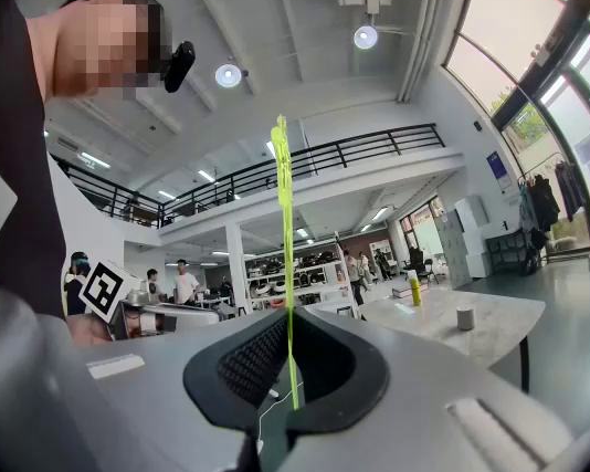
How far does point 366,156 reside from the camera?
317.5 centimetres

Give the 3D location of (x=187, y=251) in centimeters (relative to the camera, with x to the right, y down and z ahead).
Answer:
(-387.1, 59.5, 536.4)

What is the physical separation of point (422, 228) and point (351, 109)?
4.697 meters

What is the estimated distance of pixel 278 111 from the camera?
391.8 cm

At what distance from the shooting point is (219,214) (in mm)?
3483

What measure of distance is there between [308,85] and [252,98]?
5.657 ft

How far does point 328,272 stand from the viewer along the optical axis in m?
6.887

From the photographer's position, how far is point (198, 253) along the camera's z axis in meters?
5.442

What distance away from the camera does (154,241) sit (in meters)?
3.717

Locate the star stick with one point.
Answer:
(286, 237)

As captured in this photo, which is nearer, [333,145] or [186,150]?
[333,145]

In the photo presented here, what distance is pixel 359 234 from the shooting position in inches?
250.39

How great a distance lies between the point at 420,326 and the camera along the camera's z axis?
0.672 meters

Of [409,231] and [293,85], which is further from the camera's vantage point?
[409,231]

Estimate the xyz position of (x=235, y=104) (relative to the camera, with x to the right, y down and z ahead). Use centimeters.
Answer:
(-181.4, -404.3, 410.2)

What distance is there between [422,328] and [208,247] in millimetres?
6009

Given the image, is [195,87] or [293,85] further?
[293,85]

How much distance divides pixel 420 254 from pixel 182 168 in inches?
383.88

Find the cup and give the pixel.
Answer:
(466,320)
